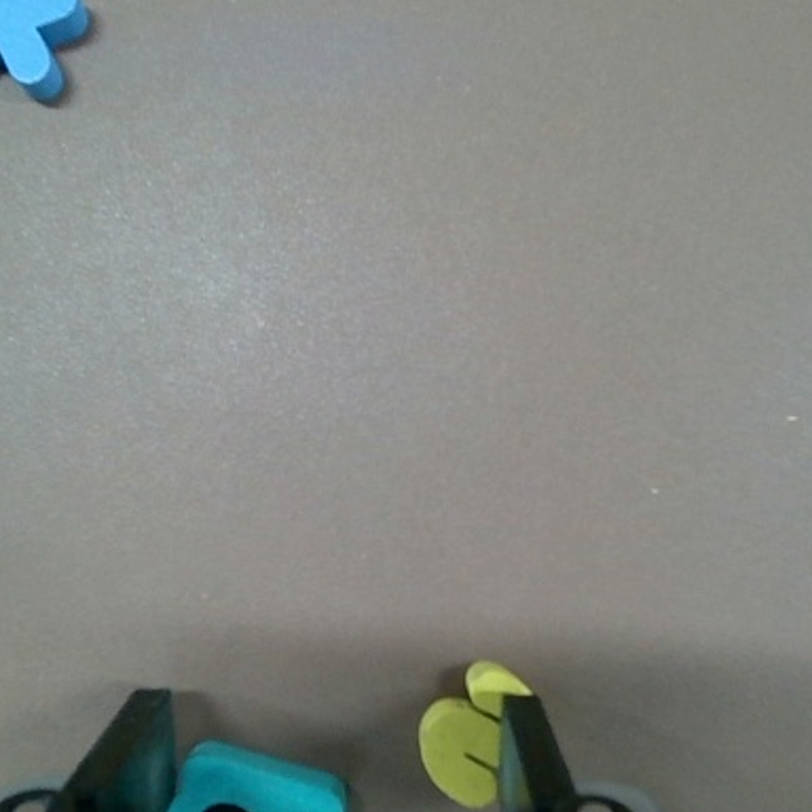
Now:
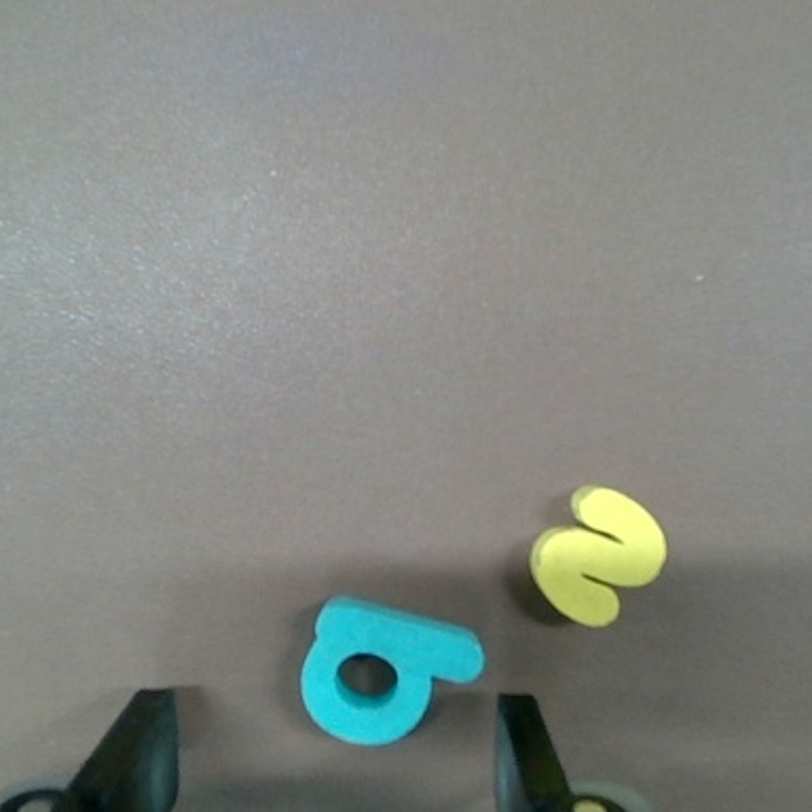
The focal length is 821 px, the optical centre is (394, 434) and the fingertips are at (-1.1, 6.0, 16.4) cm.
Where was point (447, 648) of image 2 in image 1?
[310, 800]
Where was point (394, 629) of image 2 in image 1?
[258, 780]
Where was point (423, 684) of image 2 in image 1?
out of view
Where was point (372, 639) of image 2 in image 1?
[235, 790]
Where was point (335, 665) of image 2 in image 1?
out of view
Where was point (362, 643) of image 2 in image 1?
[225, 794]
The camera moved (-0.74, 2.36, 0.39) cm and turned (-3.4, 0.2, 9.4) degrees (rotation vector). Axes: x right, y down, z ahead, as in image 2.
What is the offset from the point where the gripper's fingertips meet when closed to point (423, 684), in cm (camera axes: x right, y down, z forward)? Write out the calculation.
Same point in image 1: out of view, so can't triangulate
Estimated depth ≈ 14.9 cm
Right of the camera = (x - centre x) · depth / focal length = (423 - 394) · 14.9 / 821 = 0.5 cm
Down from the camera = (y - centre y) · depth / focal length = (684 - 434) · 14.9 / 821 = 4.5 cm
Offset = (right, down, depth) - fingertips = (0.5, 4.5, 14.9) - (-1.1, 6.0, 16.4) = (1.6, -1.5, -1.5) cm
Between the fingers? maybe
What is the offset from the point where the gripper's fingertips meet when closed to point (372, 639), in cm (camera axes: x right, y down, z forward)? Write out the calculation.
Same point in image 1: (235, 790)
Lens distortion: small
With the camera's turn undone = (235, 790) rotated by (3.4, -0.2, -9.4) degrees = (291, 755)
Shift in y = 755 - 639 = 116 px
Pixels from centre = 755 - 434 = 321 px
Depth = (focal length · move down - pixels from centre · move ahead) / shift = (821 · 2.36 - 321 · 0.39) / 116 = (1937.56 - 125.19) / 116 = 1812.37 / 116 = 15.6 cm
Right of the camera = (x - centre x) · depth / focal length = (372 - 394) · 15.6 / 821 = -0.4 cm
Down from the camera = (y - centre y) · depth / focal length = (639 - 434) · 15.6 / 821 = 3.9 cm
Offset = (right, down, depth) - fingertips = (-0.4, 3.9, 15.6) - (-1.1, 6.0, 16.4) = (0.7, -2.1, -0.8) cm
Between the fingers? no
